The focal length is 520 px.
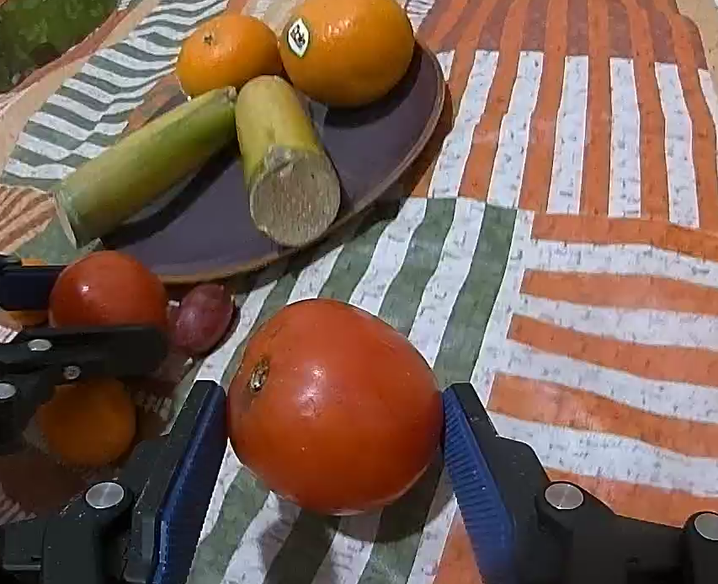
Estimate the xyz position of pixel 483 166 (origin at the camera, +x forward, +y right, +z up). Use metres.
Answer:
(0.205, 0.051, 0.051)

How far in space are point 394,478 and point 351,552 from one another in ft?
0.14

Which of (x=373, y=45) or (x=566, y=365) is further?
(x=373, y=45)

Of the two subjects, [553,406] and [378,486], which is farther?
[553,406]

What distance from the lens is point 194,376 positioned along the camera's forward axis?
18.5cm

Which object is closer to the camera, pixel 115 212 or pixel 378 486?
pixel 378 486

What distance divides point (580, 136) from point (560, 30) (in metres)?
0.09

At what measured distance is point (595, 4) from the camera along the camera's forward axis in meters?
0.25

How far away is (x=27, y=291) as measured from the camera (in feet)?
0.59

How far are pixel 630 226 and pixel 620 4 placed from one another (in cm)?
17.9

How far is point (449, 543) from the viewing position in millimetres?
130

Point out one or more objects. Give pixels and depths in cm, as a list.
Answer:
- plate (379, 151): 22.5 cm
- patchwork cloth (640, 218): 17.2 cm

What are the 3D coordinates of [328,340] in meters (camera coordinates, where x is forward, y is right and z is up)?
(0.111, -0.006, -0.010)

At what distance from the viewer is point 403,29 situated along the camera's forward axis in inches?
8.99

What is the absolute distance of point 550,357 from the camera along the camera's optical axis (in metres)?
0.15

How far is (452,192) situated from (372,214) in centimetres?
3.3

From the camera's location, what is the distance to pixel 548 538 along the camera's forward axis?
72 mm

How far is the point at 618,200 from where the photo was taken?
0.18 m
